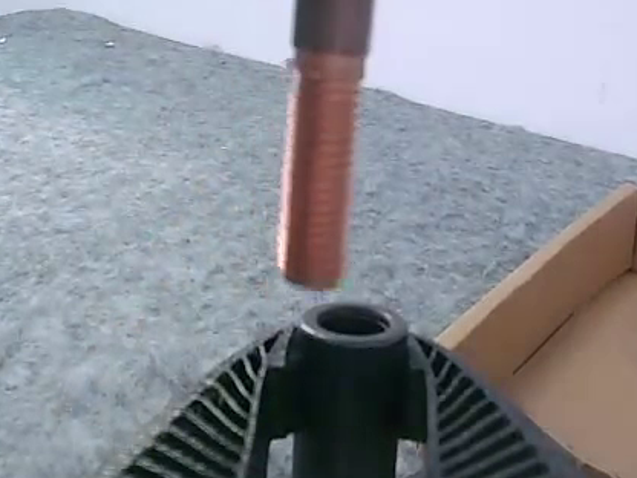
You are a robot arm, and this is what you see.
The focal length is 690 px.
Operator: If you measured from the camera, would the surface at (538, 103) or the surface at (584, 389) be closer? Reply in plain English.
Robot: The surface at (584, 389) is closer to the camera.
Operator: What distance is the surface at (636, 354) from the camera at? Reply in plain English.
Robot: Roughly 0.248 metres from the viewpoint.
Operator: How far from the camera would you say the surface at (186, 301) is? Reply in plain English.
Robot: It's roughly 0.284 metres from the lens.
